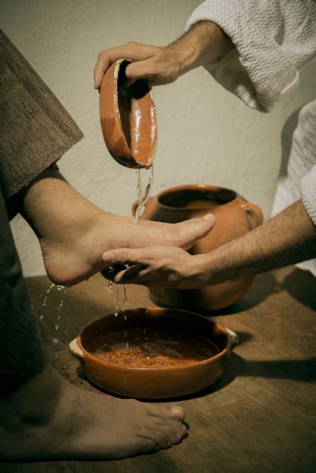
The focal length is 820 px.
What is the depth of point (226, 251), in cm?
119.0
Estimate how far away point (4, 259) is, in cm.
103.8
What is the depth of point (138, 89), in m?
1.358
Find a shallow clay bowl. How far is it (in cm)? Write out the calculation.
Location: (150, 374)
Opposite edges: (74, 355), (229, 354)
Apparent size = √((229 - 74)² + (355 - 354)²) = 155 px
Physical size ≈ 23.0 cm
Depth = focal length × physical size / apparent size = 820 × 23.0 / 155 = 121.7 cm
